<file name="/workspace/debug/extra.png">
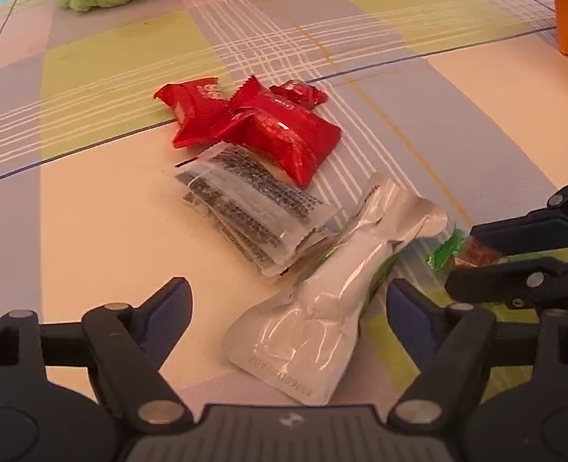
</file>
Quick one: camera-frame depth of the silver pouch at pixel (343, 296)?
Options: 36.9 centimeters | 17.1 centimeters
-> 17.1 centimeters
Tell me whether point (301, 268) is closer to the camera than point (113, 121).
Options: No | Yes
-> Yes
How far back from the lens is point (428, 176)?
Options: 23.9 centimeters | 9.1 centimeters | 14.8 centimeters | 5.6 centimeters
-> 23.9 centimeters
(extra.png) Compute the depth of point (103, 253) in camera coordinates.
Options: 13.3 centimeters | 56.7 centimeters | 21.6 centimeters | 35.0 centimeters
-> 21.6 centimeters
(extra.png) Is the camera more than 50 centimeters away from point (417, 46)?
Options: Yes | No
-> No
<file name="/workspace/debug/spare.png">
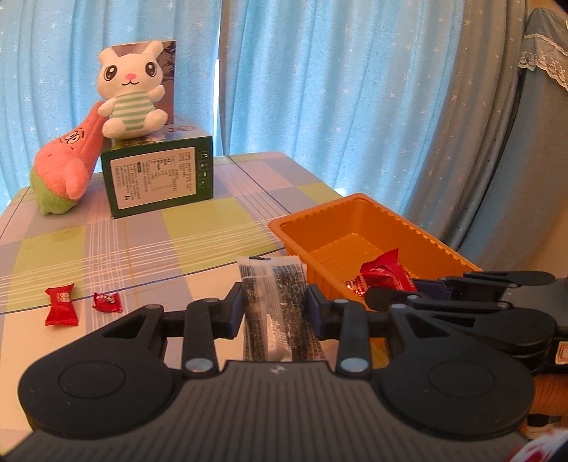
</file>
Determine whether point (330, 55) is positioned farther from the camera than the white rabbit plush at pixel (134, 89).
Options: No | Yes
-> Yes
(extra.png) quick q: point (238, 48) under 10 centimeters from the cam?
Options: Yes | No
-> No
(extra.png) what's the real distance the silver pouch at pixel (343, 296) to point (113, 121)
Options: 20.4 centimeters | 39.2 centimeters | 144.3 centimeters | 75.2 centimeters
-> 20.4 centimeters
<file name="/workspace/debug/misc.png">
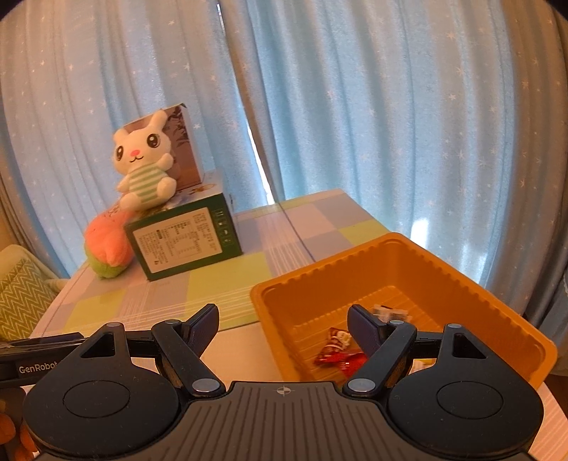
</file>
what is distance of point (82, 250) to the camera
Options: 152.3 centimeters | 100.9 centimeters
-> 100.9 centimeters
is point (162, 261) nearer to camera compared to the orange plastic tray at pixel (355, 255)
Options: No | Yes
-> No
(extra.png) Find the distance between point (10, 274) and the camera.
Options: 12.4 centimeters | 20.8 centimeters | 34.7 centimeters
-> 20.8 centimeters
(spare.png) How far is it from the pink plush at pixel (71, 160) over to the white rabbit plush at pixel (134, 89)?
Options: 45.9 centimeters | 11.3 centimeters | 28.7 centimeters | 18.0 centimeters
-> 18.0 centimeters
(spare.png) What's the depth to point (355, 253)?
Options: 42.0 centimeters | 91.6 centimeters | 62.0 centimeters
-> 42.0 centimeters
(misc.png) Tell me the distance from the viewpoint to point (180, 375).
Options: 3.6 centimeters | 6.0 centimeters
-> 6.0 centimeters
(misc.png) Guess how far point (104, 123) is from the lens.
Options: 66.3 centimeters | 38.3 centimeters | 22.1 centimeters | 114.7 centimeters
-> 66.3 centimeters
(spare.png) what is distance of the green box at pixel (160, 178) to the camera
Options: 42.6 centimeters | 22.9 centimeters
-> 42.6 centimeters
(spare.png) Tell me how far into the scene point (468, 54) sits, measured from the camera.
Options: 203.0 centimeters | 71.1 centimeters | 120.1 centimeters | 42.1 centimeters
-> 71.1 centimeters
